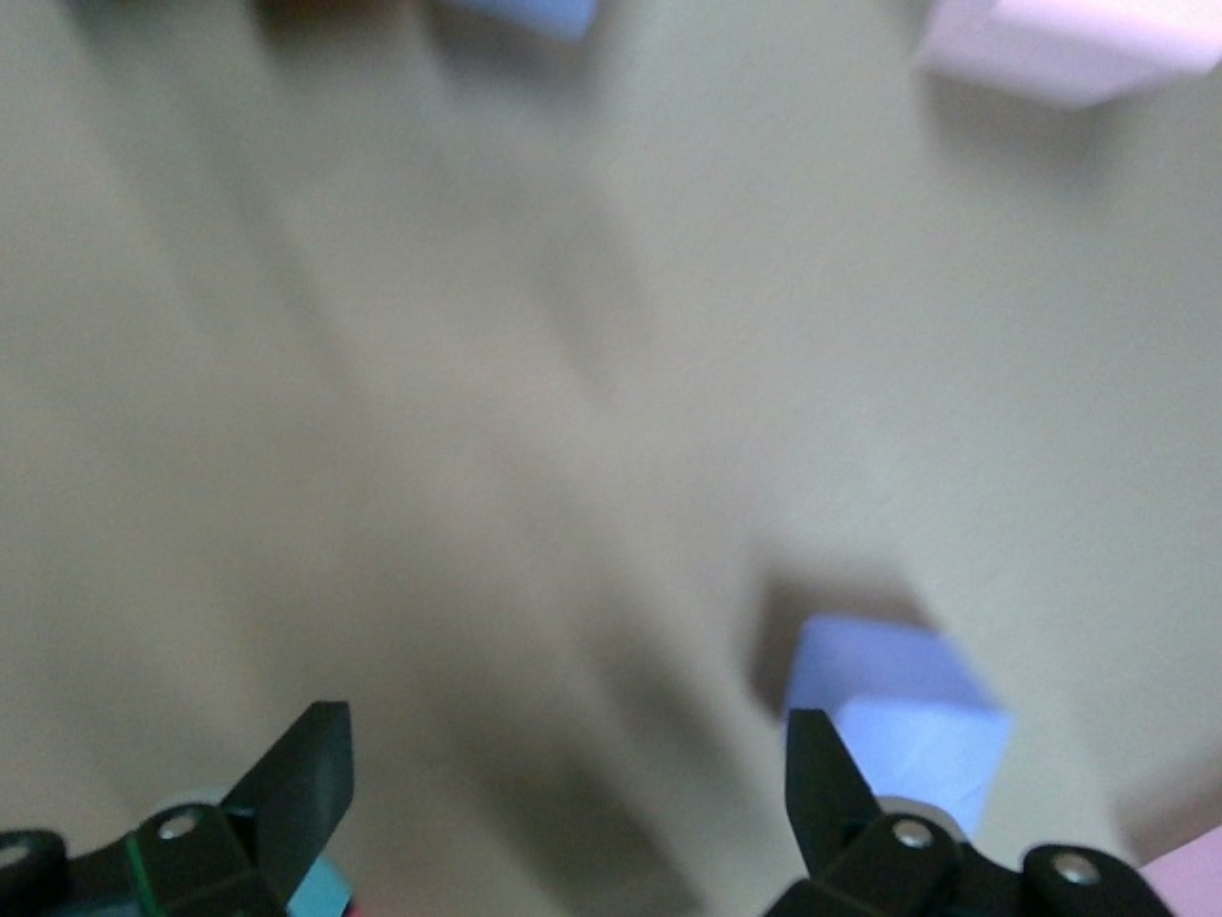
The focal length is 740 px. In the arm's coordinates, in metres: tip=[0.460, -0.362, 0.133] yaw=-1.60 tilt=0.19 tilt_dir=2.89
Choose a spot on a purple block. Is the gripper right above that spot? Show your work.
Purple block: pixel (919, 721)
Going straight down, the gripper lands at: (605, 525)
Gap right in the picture ≈ 0.112 m
Gap up in the picture ≈ -0.052 m
Picture right, in the arm's axes = (cos(yaw), sin(yaw)) = (cos(-1.60), sin(-1.60)) = (-0.029, -1.000)
Picture up, in the arm's axes = (-sin(yaw), cos(yaw)) = (1.000, -0.029)
Move = gap right · picture right + gap up · picture up = 0.112 · (-0.029, -1.000) + (-0.052) · (1.000, -0.029) = (-0.055, -0.110) m
New position = tip + move = (0.460, -0.362) + (-0.055, -0.110) = (0.405, -0.472) m
Length of the move = √((-0.055)² + (-0.110)²) = 0.123 m
Lined up (within 0.02 m)? 0.123 ≥ 0.02, so no
